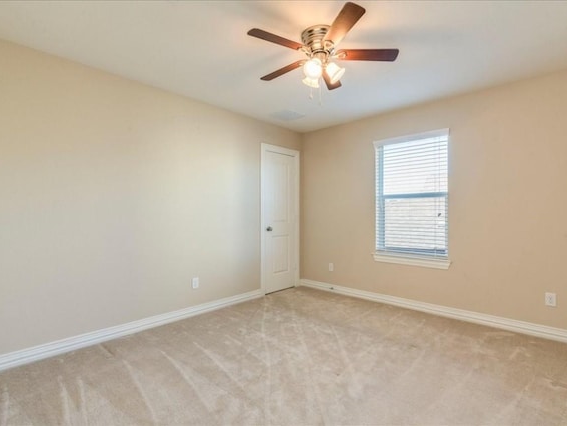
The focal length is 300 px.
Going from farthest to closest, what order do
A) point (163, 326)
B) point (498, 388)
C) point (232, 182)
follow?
1. point (232, 182)
2. point (163, 326)
3. point (498, 388)

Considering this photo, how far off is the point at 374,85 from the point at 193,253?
269 centimetres

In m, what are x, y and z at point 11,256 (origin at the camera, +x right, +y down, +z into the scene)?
(-2.09, 0.34, 2.44)

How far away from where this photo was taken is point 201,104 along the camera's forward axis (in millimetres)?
3646

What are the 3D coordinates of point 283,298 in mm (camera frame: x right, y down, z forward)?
(8, 1183, 4196)

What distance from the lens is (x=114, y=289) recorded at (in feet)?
9.70

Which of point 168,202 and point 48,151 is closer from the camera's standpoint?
point 48,151

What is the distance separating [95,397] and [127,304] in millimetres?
1139

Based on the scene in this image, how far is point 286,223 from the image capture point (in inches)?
186

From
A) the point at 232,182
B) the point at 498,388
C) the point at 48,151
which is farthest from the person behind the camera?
the point at 232,182

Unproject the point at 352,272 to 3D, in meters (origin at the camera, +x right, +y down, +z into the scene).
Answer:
(0.98, 0.84, 4.25)

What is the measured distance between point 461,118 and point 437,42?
1.26m

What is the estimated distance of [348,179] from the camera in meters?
4.29

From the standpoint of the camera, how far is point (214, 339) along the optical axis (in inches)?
112

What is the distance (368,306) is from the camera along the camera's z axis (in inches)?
147

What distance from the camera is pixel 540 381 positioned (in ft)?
6.61

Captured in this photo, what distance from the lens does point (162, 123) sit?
130 inches

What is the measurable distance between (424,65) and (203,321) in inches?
131

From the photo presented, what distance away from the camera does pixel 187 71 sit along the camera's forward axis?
2.87 m

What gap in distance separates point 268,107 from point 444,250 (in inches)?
106

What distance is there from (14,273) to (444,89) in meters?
4.22

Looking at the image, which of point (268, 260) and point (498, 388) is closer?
point (498, 388)
